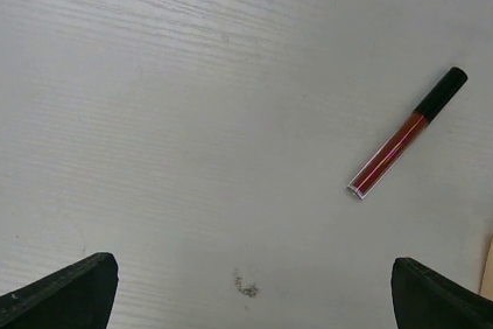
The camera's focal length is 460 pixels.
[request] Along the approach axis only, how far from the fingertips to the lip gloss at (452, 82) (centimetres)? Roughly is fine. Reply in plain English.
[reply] Projected onto the approach axis, the distance from the fingertips to the lip gloss at (452, 82) comes to 17cm.
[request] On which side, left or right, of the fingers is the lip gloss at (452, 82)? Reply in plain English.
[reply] The lip gloss at (452, 82) lies to the gripper's right.
